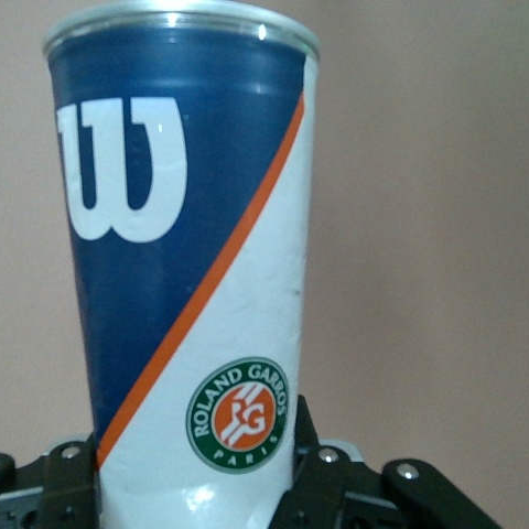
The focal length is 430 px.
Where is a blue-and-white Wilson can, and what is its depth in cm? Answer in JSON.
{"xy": [185, 96], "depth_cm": 8.7}
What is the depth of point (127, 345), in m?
0.10
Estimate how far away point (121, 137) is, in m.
0.09
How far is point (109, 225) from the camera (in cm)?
9.6
